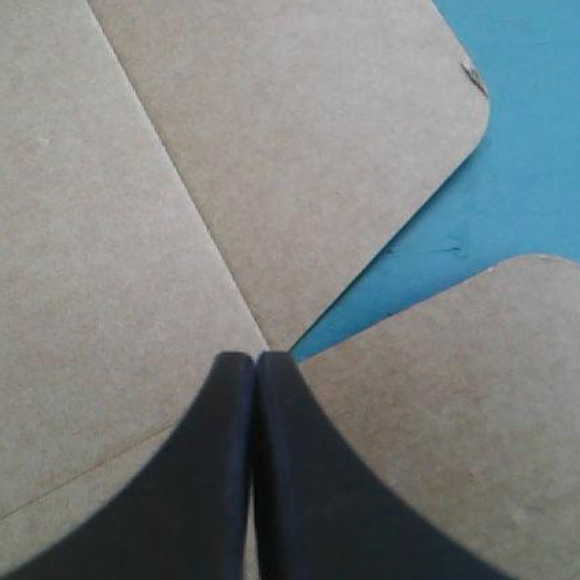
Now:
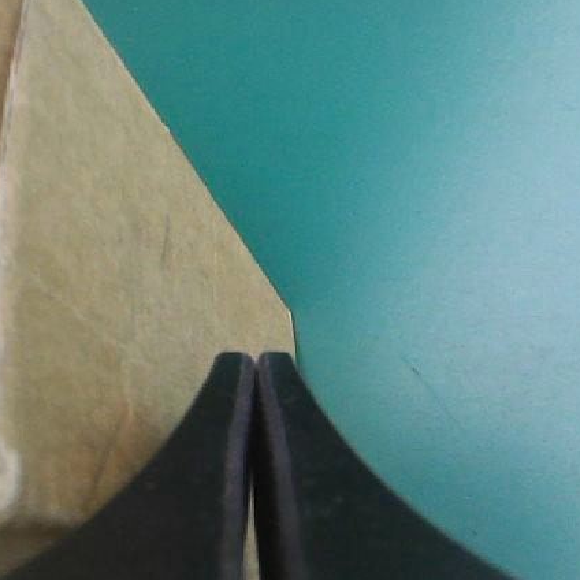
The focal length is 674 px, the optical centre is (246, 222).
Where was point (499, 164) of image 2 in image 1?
out of view
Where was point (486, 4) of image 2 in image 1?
out of view
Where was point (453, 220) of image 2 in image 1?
out of view
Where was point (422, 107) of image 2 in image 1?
out of view
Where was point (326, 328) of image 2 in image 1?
out of view
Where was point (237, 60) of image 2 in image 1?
out of view
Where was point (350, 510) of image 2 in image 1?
on the gripper
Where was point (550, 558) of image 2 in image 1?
out of view
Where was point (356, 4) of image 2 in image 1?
out of view
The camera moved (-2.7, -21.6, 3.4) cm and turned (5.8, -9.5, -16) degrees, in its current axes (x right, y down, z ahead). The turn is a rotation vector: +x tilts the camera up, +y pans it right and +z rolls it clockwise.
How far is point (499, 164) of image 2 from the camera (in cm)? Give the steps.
Match in image 1: out of view, so can't triangulate
Depth by eye ≈ 26.6 cm
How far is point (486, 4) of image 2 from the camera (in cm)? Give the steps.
Match in image 1: out of view, so can't triangulate
Depth by eye ≈ 28.9 cm
